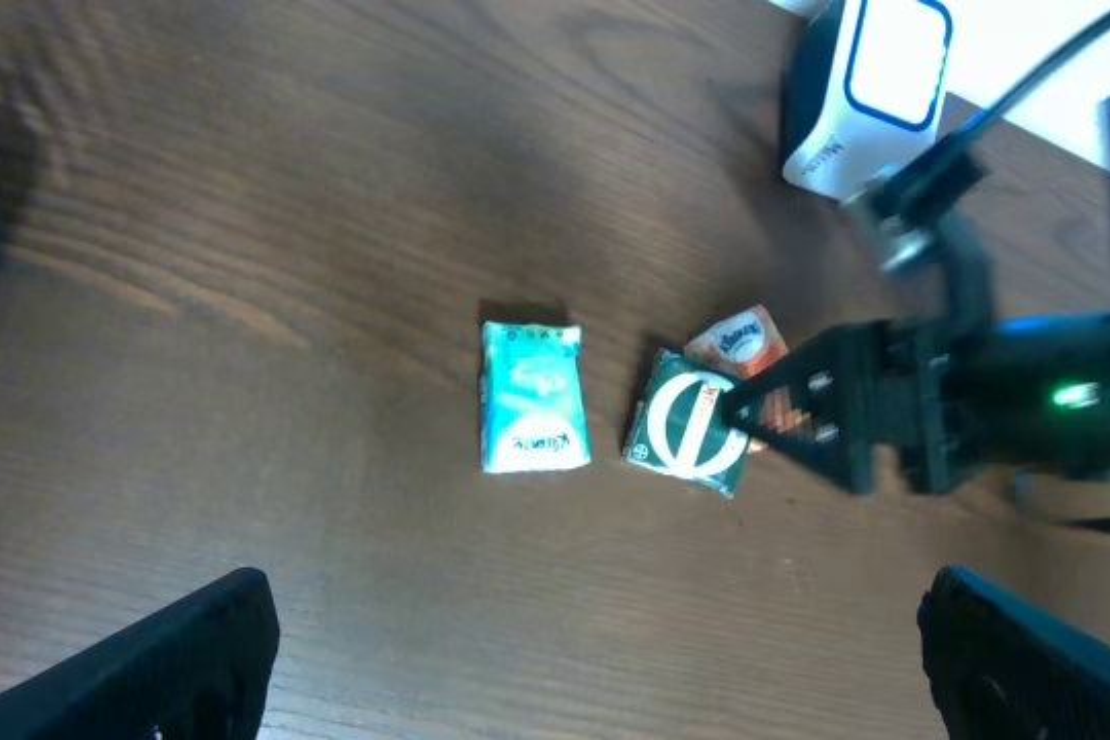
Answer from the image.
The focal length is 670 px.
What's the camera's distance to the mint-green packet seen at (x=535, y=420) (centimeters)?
33.3 centimeters
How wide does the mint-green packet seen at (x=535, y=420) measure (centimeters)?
5.0 centimeters
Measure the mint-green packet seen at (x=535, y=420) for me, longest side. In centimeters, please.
7.3 centimeters
